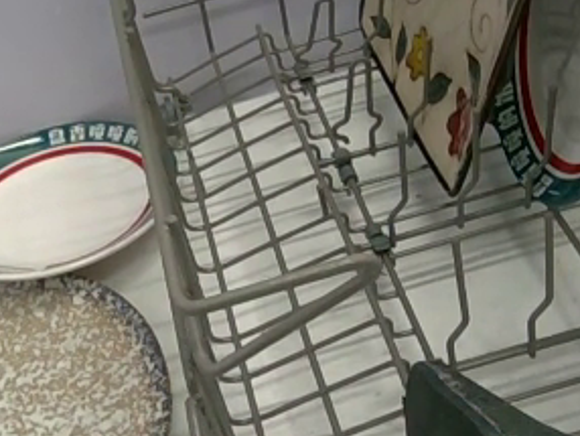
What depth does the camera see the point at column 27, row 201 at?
Somewhere near 631 mm.
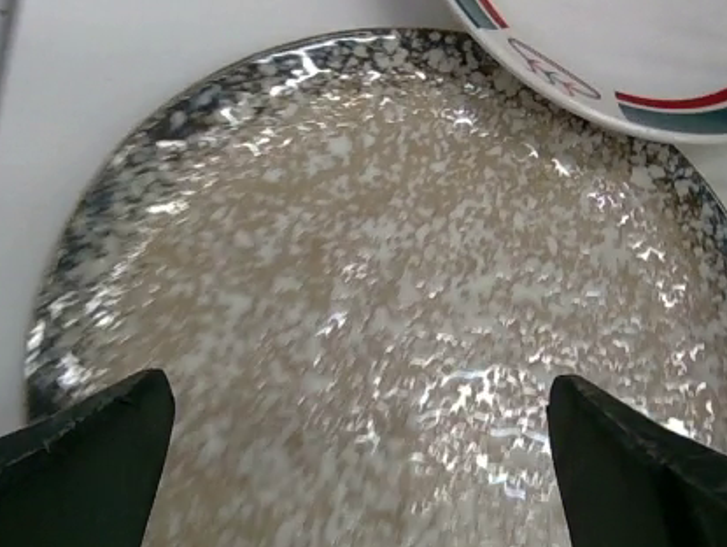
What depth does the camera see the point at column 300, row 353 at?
Somewhere near 254 mm.
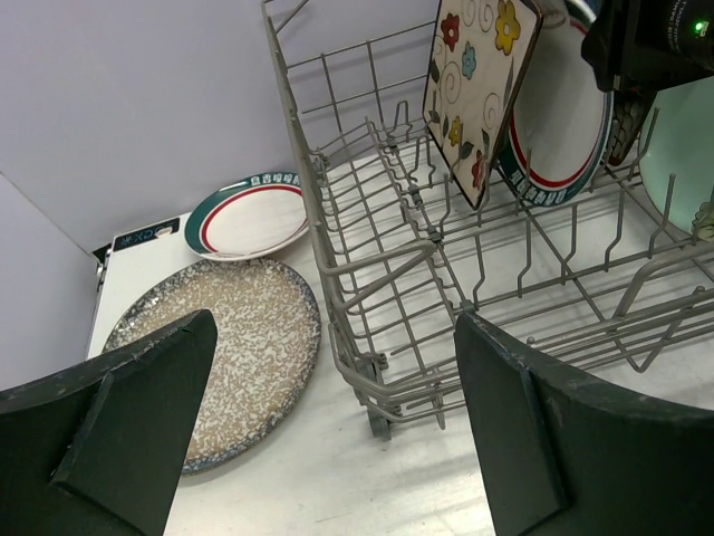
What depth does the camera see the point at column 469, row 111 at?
Somewhere near 487 mm.
